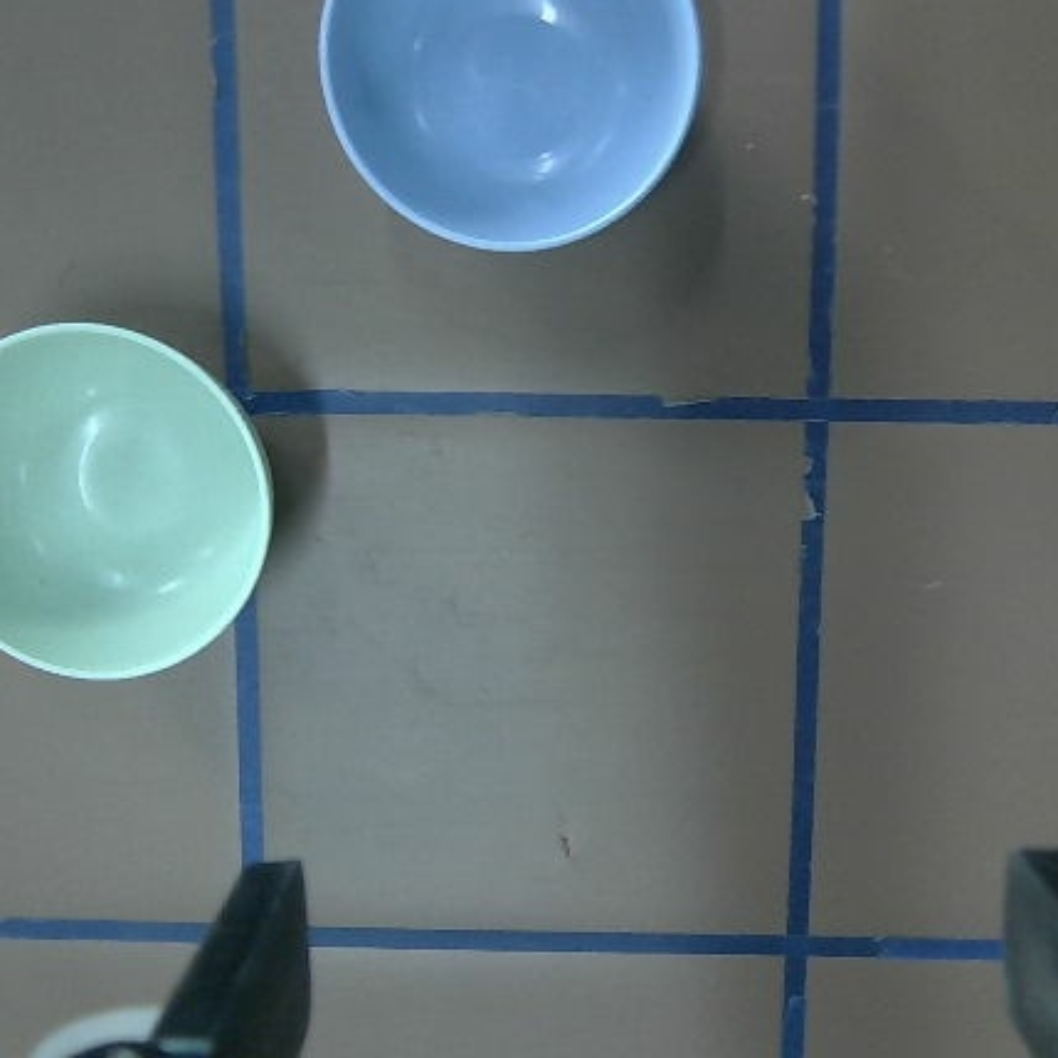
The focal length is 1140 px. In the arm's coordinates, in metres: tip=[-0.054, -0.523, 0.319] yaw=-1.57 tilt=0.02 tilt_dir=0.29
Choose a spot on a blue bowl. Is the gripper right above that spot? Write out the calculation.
Blue bowl: pixel (509, 55)
Where the gripper would land: (599, 537)
Offset right in the image ≈ -0.033 m
Offset up in the image ≈ 0.193 m
Image right, in the arm's axes = (cos(yaw), sin(yaw)) = (cos(-1.57), sin(-1.57)) = (0.001, -1.000)
Image up, in the arm's axes = (-sin(yaw), cos(yaw)) = (1.000, 0.001)
Move = offset right · image right + offset up · image up = -0.033 · (0.001, -1.000) + 0.193 · (1.000, 0.001) = (0.193, 0.033) m
New position = tip + move = (-0.054, -0.523) + (0.193, 0.033) = (0.139, -0.490) m
Distance to move = √(0.193² + 0.033²) = 0.196 m
Lined up (within 0.02 m)? 0.196 ≥ 0.02, so no
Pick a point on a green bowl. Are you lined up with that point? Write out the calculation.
Green bowl: pixel (92, 499)
Where the gripper would land: (599, 537)
Offset right in the image ≈ -0.208 m
Offset up in the image ≈ 0.021 m
Image right, in the arm's axes = (cos(yaw), sin(yaw)) = (cos(-1.57), sin(-1.57)) = (0.001, -1.000)
Image up, in the arm's axes = (-sin(yaw), cos(yaw)) = (1.000, 0.001)
Move = offset right · image right + offset up · image up = -0.208 · (0.001, -1.000) + 0.021 · (1.000, 0.001) = (0.021, 0.208) m
New position = tip + move = (-0.054, -0.523) + (0.021, 0.208) = (-0.033, -0.315) m
Distance to move = √(0.021² + 0.208²) = 0.209 m
Lined up (within 0.02 m)? 0.209 ≥ 0.02, so no
